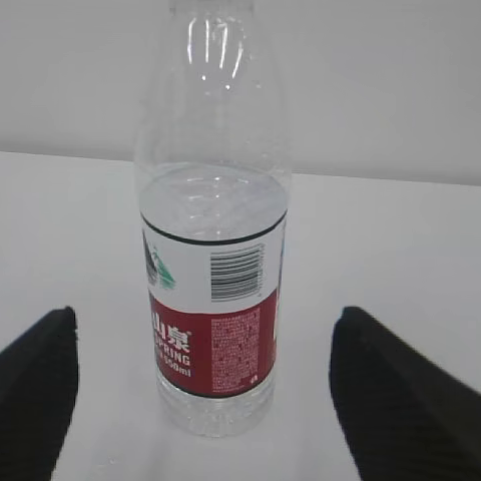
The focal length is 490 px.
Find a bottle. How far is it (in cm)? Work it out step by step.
Pixel: (181, 155)
Edges: (142, 218), (285, 218)
Size in the image = 285 - 142 = 143 px
Physical size ≈ 5.7 cm
Depth = focal length * physical size / size in the image = 490 * 5.7 / 143 = 19.5 cm
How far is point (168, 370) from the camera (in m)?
0.236
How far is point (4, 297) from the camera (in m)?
0.349
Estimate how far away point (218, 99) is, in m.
0.486
